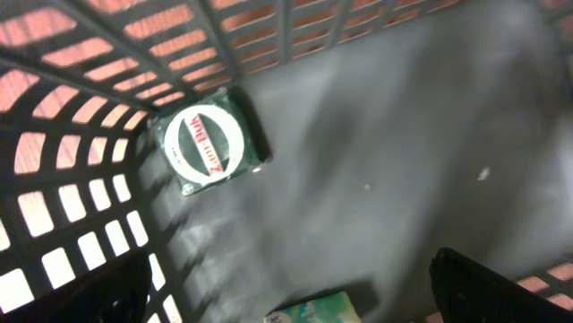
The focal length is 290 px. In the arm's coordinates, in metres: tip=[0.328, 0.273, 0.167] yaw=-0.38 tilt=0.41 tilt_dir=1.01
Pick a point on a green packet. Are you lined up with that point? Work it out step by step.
Green packet: at (200, 133)
Where the gripper would land: (273, 193)
Gap right in the picture ≈ -0.053 m
Gap up in the picture ≈ 0.048 m
Picture right, in the arm's axes = (cos(yaw), sin(yaw)) = (cos(-0.38), sin(-0.38)) = (0.929, -0.371)
Picture up, in the arm's axes = (-sin(yaw), cos(yaw)) = (0.371, 0.929)
Move = gap right · picture right + gap up · picture up = -0.053 · (0.929, -0.371) + 0.048 · (0.371, 0.929) = (-0.031, 0.064) m
Goal = tip + move = (0.328, 0.273) + (-0.031, 0.064) = (0.297, 0.337) m
Length of the move = √((-0.031)² + 0.064²) = 0.071 m
Lined up (within 0.02 m)? 0.071 ≥ 0.02, so no
